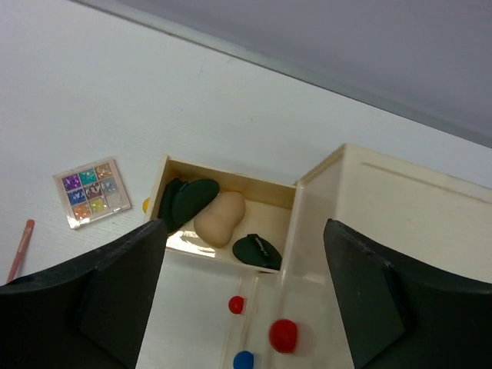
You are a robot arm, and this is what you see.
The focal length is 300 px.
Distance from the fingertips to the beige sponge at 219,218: 123 millimetres.
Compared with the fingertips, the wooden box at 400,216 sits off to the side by 90 millimetres to the right.
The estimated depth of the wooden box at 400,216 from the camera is 173 millimetres.
